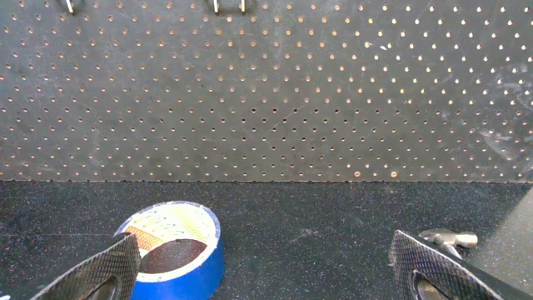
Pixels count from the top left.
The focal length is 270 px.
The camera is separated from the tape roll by 28 cm.
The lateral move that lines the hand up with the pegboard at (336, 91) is 8 cm right.
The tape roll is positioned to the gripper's left.
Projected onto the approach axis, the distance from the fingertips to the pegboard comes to 25 cm.
